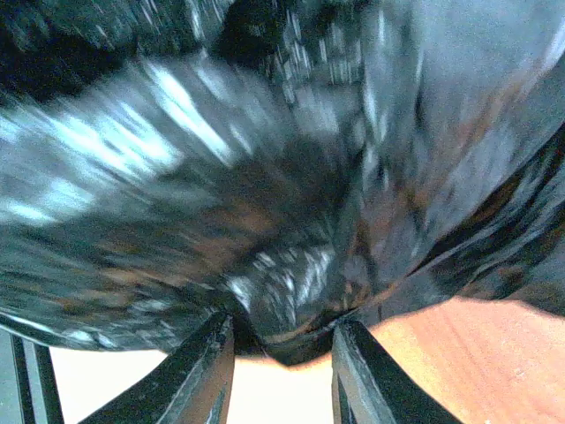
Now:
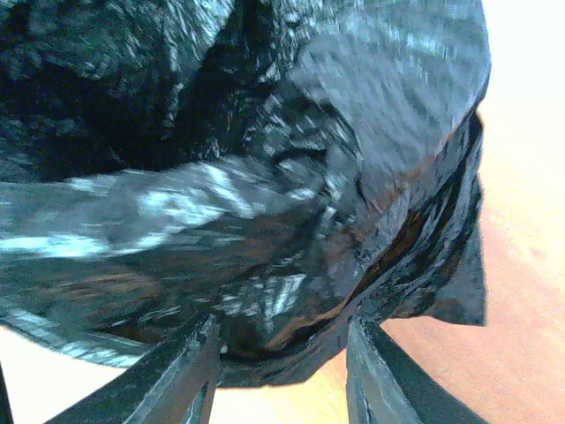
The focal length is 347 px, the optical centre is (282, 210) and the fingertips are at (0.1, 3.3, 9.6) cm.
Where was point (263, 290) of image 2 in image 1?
[280, 275]
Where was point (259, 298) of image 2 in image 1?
[276, 285]
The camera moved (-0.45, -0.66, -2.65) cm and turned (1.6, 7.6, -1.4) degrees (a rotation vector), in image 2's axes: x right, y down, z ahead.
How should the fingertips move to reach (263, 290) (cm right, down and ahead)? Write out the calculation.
Match in image 1: (280, 275)
Lens distortion: small
Without the rotation = (280, 275) rotated by (-1.6, -7.6, 1.4) degrees = (232, 285)
Parallax in x = 232 - 263 = -31 px
Pixels from centre = 232 - 282 = -50 px
Depth = (focal length × move right - pixels from centre × move ahead) / parallax = (347 × (-0.45) - (-50) × (-2.65)) / (-31) = (-156.15 - 132.5) / (-31) = -288.65 / (-31) = 9.3 cm
Right of the camera = (x - centre x) × depth / focal length = (263 - 282) × 9.3 / 347 = -0.5 cm
Down from the camera = (y - centre y) × depth / focal length = (290 - 210) × 9.3 / 347 = 2.1 cm
From the fingertips = (right, down, depth) - fingertips = (-0.5, 2.1, 9.3) - (0.1, 3.3, 9.6) = (-0.6, -1.2, -0.3) cm
Would the fingertips close on that exact spot? maybe
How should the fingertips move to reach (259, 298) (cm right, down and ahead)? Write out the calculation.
Match in image 1: (276, 285)
Lens distortion: small
Without the rotation = (276, 285) rotated by (-1.6, -7.6, 1.4) degrees = (227, 295)
Parallax in x = 227 - 259 = -32 px
Pixels from centre = 227 - 282 = -55 px
Depth = (focal length × move right - pixels from centre × move ahead) / parallax = (347 × (-0.45) - (-55) × (-2.65)) / (-32) = (-156.15 - 145.75) / (-32) = -301.9 / (-32) = 9.4 cm
Right of the camera = (x - centre x) × depth / focal length = (259 - 282) × 9.4 / 347 = -0.6 cm
Down from the camera = (y - centre y) × depth / focal length = (298 - 210) × 9.4 / 347 = 2.4 cm
From the fingertips = (right, down, depth) - fingertips = (-0.6, 2.4, 9.4) - (0.1, 3.3, 9.6) = (-0.7, -0.9, -0.2) cm
Would the fingertips close on that exact spot? yes
